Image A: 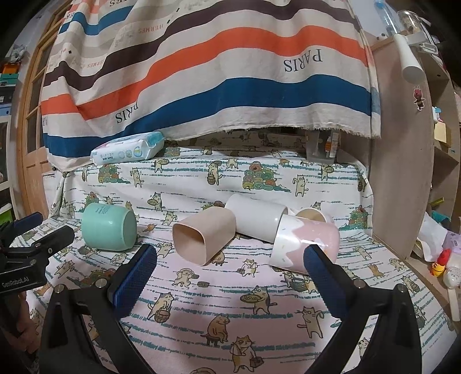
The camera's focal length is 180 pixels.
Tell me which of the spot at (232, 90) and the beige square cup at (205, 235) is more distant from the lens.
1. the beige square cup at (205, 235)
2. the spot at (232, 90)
2.
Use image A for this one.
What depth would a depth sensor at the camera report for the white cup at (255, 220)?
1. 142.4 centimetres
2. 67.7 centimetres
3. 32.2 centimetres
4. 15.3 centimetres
3.
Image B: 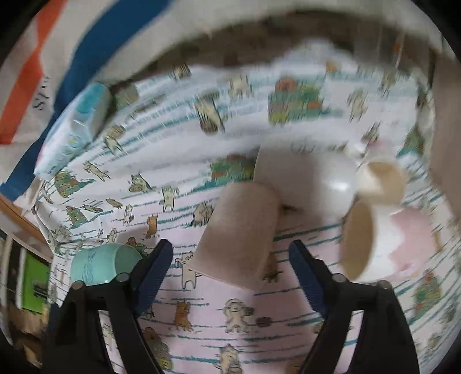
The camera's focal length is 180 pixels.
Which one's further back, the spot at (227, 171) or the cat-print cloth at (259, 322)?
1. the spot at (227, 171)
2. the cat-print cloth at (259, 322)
1.
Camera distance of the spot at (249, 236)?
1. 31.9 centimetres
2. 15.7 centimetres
2.
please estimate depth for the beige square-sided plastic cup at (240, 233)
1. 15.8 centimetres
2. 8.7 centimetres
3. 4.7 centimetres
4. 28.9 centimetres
1.
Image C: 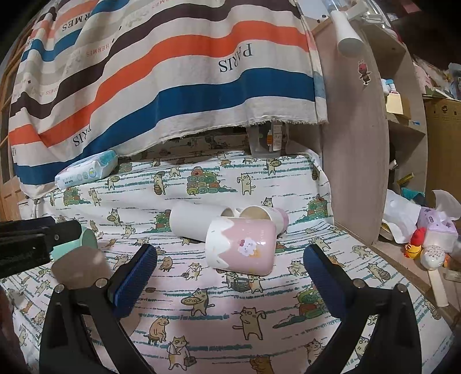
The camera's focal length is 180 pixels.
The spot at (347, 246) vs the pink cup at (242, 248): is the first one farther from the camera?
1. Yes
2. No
1.
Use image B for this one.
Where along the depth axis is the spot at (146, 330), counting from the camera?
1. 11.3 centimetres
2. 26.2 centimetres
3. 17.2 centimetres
3.
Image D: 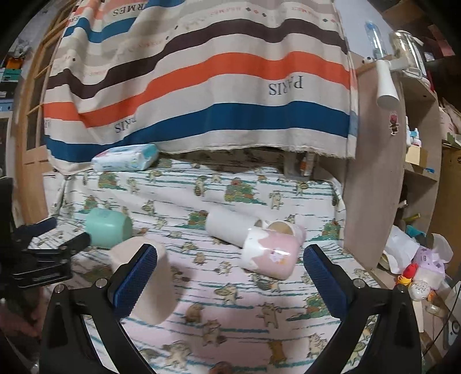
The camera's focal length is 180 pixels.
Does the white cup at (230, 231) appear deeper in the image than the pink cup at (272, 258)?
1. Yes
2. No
1.
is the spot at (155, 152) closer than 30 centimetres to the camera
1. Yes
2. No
2.
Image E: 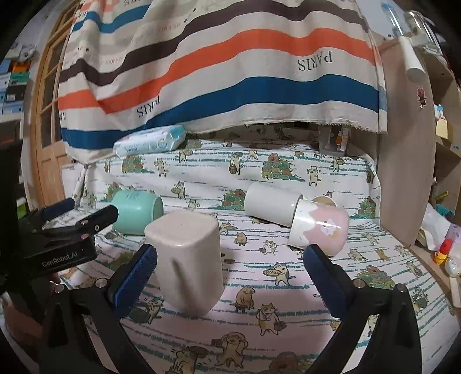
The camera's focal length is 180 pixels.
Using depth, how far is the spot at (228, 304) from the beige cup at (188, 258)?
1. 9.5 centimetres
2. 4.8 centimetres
1.
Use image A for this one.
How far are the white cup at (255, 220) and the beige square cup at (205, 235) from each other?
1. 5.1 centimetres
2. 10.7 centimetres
2.
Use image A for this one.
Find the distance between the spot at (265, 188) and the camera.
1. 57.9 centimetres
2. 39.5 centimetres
2.
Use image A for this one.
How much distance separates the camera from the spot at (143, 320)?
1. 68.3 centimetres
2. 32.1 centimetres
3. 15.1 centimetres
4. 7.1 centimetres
3.
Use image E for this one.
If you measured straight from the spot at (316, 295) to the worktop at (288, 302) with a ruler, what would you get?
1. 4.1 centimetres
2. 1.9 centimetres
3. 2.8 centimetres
1.
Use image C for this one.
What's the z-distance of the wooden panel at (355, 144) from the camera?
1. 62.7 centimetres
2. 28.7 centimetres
2.
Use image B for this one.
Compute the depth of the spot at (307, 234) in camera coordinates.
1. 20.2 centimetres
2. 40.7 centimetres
1.
